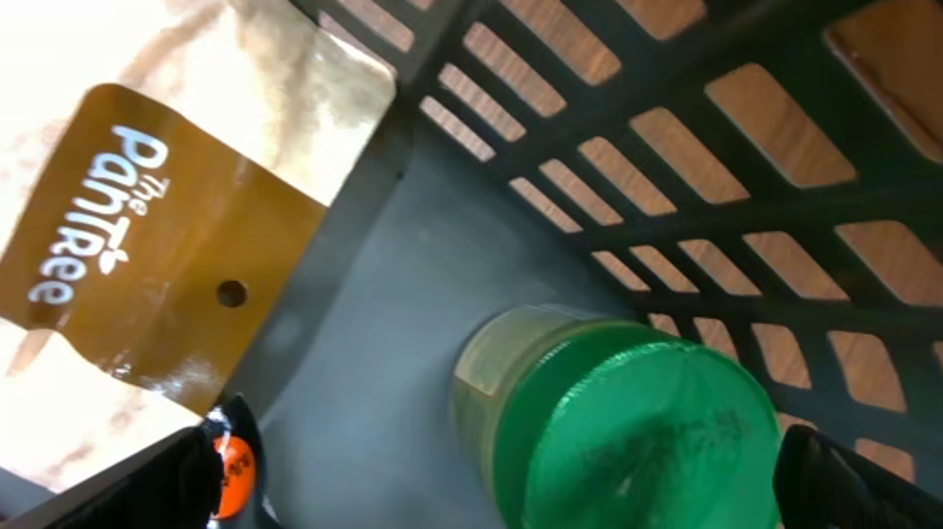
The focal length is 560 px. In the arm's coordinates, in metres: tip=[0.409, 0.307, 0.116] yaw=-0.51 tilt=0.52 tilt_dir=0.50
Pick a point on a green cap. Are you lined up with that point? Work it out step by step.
Green cap: pixel (640, 431)
Spot straight below the gripper: (408, 352)
Error right in the picture: about 0.034 m
Error up in the picture: about -0.001 m
Picture right, in the arm's axes = (cos(yaw), sin(yaw)) = (cos(-0.51), sin(-0.51)) = (0.873, -0.488)
Picture up, in the arm's axes = (-sin(yaw), cos(yaw)) = (0.488, 0.873)
Move = error right * picture right + error up * picture up = 0.034 * (0.873, -0.488) + (-0.001) * (0.488, 0.873) = (0.029, -0.017) m
Goal = tip + move = (0.409, 0.307) + (0.029, -0.017) = (0.438, 0.290) m
Length of the move = sqrt(0.029^2 + (-0.017)^2) = 0.034 m
Lined up (within 0.02 m)? 0.034 >= 0.02, so no
